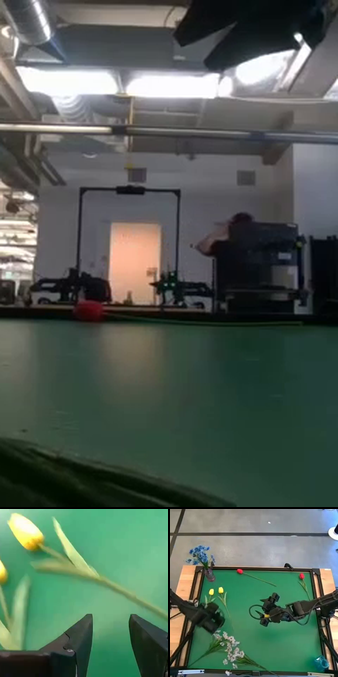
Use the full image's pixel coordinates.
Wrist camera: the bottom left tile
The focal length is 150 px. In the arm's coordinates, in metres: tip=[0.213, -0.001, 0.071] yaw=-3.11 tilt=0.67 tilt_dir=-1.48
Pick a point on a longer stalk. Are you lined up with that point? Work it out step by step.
Longer stalk: at (151, 609)
Spot straight below the gripper: (104, 631)
Offset right in the image ≈ 0.060 m
Offset up in the image ≈ 0.026 m
Image right, in the arm's axes = (cos(yaw), sin(yaw)) = (cos(-3.11), sin(-3.11)) = (-1.000, -0.032)
Image up, in the arm's axes = (-sin(yaw), cos(yaw)) = (0.032, -1.000)
Move = offset right × image right + offset up × image up = 0.060 × (-1.000, -0.032) + 0.026 × (0.032, -1.000) = (-0.059, -0.028) m
Target = tip + move = (0.213, -0.001) + (-0.059, -0.028) = (0.154, -0.029) m
Length of the move = √((-0.059)² + (-0.028)²) = 0.065 m
Lined up (within 0.02 m)? 0.065 ≥ 0.02, so no
